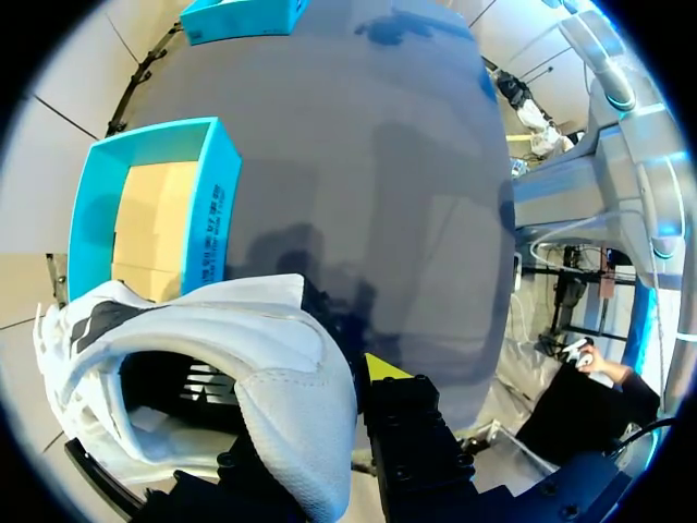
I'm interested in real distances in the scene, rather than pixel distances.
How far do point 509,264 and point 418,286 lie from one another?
0.907ft

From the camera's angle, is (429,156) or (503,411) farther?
(503,411)

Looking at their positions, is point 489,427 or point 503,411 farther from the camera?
point 489,427

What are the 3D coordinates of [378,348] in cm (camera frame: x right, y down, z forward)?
(6.0, 15.3, 41.2)

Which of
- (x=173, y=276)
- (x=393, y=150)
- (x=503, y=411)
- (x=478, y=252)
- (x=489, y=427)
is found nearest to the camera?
(x=173, y=276)

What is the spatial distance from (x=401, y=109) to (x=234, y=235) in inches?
16.86

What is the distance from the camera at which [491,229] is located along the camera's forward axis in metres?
0.458

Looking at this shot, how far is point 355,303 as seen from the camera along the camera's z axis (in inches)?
15.79

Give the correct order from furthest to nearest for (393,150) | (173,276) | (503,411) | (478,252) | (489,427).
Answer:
(489,427) → (503,411) → (478,252) → (393,150) → (173,276)

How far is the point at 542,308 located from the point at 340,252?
2.200m

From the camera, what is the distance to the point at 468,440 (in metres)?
1.403

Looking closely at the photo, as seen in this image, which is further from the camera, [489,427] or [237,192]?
[489,427]

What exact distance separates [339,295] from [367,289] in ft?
0.169

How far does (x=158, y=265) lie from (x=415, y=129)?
583 mm

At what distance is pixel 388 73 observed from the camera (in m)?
0.401

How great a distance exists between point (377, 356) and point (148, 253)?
0.485 metres

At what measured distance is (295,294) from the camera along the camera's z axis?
111 millimetres

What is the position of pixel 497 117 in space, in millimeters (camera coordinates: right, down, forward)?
(449, -446, 467)

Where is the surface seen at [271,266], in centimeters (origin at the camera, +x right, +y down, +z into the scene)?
(-12.5, -0.1, 37.2)

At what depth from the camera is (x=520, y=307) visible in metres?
1.455

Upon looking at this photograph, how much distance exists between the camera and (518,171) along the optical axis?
0.956 meters

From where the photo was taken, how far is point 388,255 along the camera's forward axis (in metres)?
0.410

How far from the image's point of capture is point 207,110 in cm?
33.1
